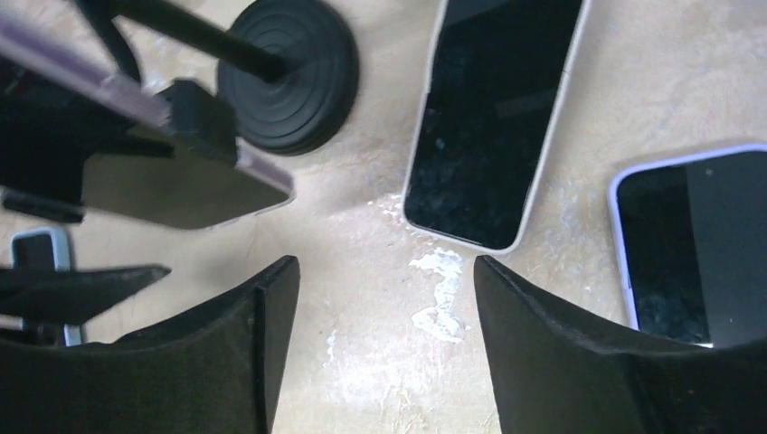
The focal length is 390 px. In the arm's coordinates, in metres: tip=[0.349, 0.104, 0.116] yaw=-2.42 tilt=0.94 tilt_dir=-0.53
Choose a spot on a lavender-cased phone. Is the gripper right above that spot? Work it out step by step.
Lavender-cased phone: at (692, 244)
Where the gripper would land: (454, 244)
Gap right in the picture: about 0.122 m
Gap up in the picture: about 0.004 m
Picture right, in the arm's axes = (cos(yaw), sin(yaw)) = (cos(-2.42), sin(-2.42)) = (-0.751, -0.661)
Picture up, in the arm's axes = (-sin(yaw), cos(yaw)) = (0.661, -0.751)
Move = gap right * picture right + gap up * picture up = 0.122 * (-0.751, -0.661) + 0.004 * (0.661, -0.751) = (-0.089, -0.084) m
Goal = tip + move = (0.349, 0.104) + (-0.089, -0.084) = (0.260, 0.020) m
Length of the move = sqrt((-0.089)^2 + (-0.084)^2) = 0.122 m
Lined up (within 0.02 m)? 0.122 >= 0.02, so no
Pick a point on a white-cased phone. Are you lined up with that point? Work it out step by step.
White-cased phone: at (493, 117)
Where the gripper would land: (454, 244)
Gap right in the picture: about 0.026 m
Gap up in the picture: about 0.075 m
Picture right, in the arm's axes = (cos(yaw), sin(yaw)) = (cos(-2.42), sin(-2.42)) = (-0.751, -0.661)
Picture up, in the arm's axes = (-sin(yaw), cos(yaw)) = (0.661, -0.751)
Move = gap right * picture right + gap up * picture up = 0.026 * (-0.751, -0.661) + 0.075 * (0.661, -0.751) = (0.030, -0.074) m
Goal = tip + move = (0.349, 0.104) + (0.030, -0.074) = (0.379, 0.030) m
Length of the move = sqrt(0.030^2 + (-0.074)^2) = 0.080 m
Lined up (within 0.02 m)? 0.080 >= 0.02, so no
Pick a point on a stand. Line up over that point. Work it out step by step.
Stand: at (291, 108)
Where the gripper would land: (454, 244)
Gap right in the picture: about -0.105 m
Gap up in the picture: about 0.090 m
Picture right, in the arm's axes = (cos(yaw), sin(yaw)) = (cos(-2.42), sin(-2.42)) = (-0.751, -0.661)
Picture up, in the arm's axes = (-sin(yaw), cos(yaw)) = (0.661, -0.751)
Move = gap right * picture right + gap up * picture up = -0.105 * (-0.751, -0.661) + 0.090 * (0.661, -0.751) = (0.138, 0.002) m
Goal = tip + move = (0.349, 0.104) + (0.138, 0.002) = (0.487, 0.106) m
Length of the move = sqrt(0.138^2 + 0.002^2) = 0.138 m
Lined up before the move (within 0.02 m)? 0.138 >= 0.02, so no
